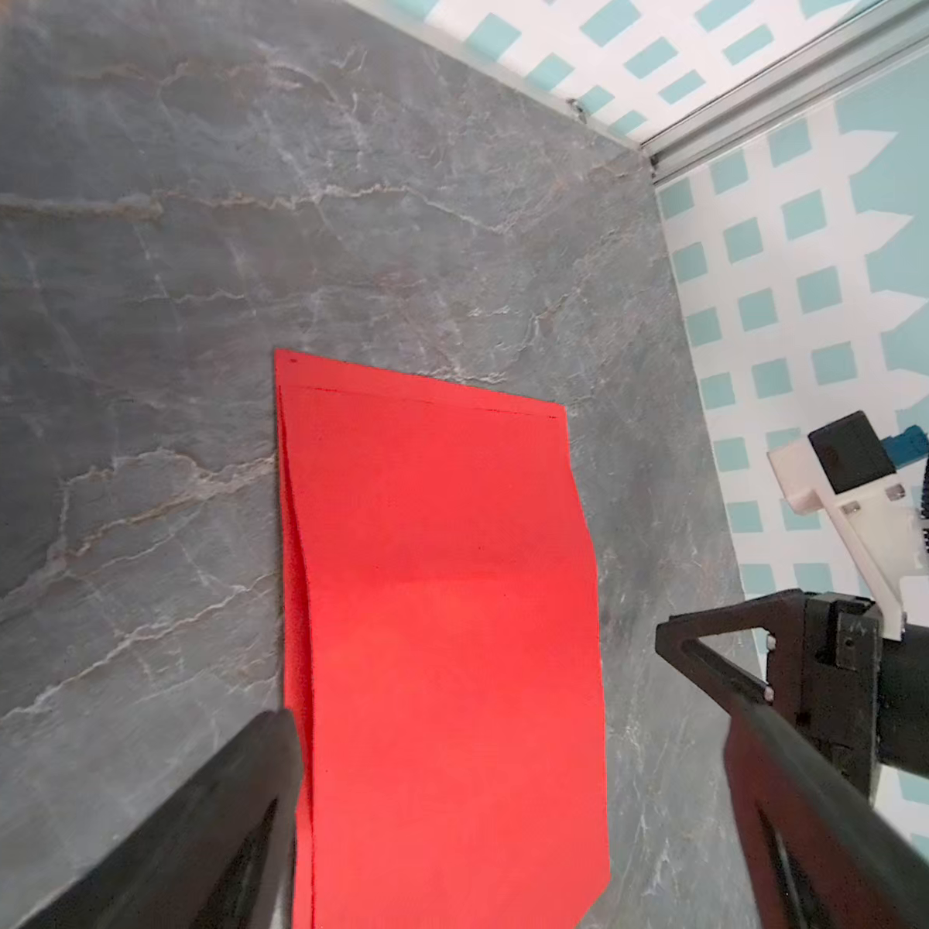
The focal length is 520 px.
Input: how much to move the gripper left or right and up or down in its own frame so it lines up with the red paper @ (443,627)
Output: left by 0.9 in; down by 2.1 in
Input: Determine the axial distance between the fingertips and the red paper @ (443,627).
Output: 3.2 in
